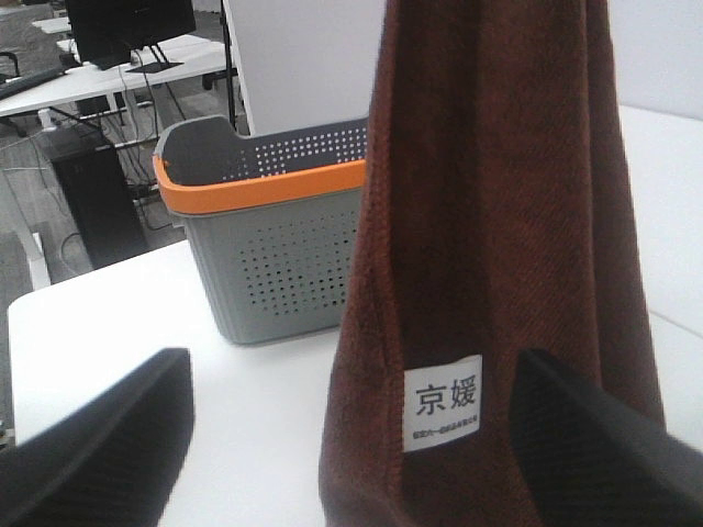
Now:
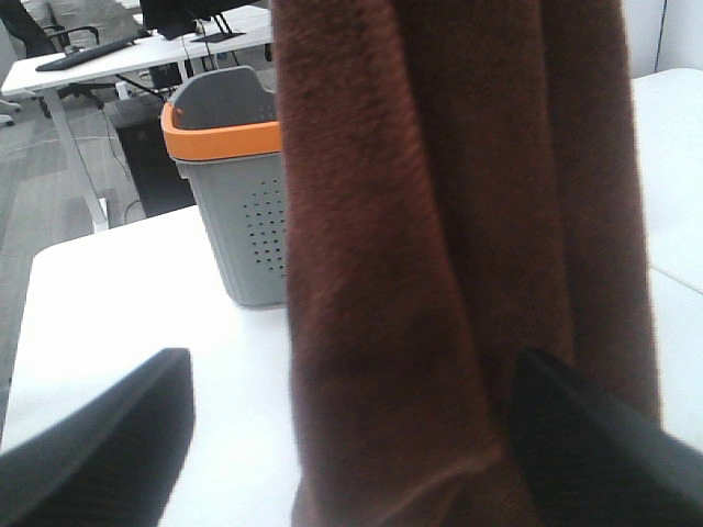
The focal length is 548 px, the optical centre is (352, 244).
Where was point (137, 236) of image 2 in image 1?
[114, 280]
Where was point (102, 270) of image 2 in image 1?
[84, 316]
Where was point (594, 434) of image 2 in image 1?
on the gripper
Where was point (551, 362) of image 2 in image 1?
on the gripper
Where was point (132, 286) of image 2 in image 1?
[119, 330]
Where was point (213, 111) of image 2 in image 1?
[194, 161]
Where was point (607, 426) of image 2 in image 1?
on the gripper
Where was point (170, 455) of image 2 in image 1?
on the gripper
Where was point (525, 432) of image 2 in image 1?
on the gripper
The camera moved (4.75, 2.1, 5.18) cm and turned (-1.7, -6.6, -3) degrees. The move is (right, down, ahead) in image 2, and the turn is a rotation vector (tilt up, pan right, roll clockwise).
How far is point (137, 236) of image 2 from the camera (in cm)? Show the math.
In image 1: (114, 280)
Lens distortion: small
Corrected for the turn = (114, 280) rotated by (1.7, 6.6, 3) degrees = (185, 252)
Disparity in x = 185 - 137 = 48 px
Pixels from centre = 185 - 352 = -167 px
Depth = (focal length * move right - pixels from centre * move ahead) / disparity = (548 * 4.75 - (-167) * 5.18) / 48 = (2603 - (-865.06)) / 48 = 3468.06 / 48 = 72.3 cm
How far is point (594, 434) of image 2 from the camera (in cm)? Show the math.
In image 1: it moves with the camera, so can't triangulate
Depth by eye: about 8.6 cm
